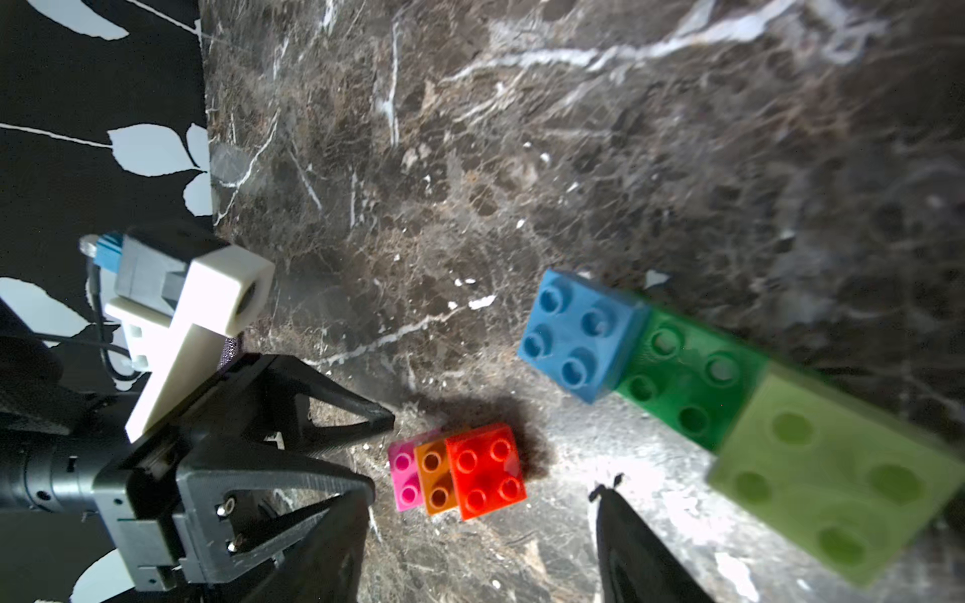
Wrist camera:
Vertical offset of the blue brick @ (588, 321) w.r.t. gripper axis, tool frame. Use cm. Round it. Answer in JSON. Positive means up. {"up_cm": 4}
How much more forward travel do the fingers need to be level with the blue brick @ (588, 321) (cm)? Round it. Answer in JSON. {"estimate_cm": 3}
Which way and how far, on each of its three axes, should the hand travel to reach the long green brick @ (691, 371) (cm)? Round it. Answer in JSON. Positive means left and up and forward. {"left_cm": -7, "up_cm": 2, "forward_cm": 2}
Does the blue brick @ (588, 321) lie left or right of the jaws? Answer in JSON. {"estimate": "right"}
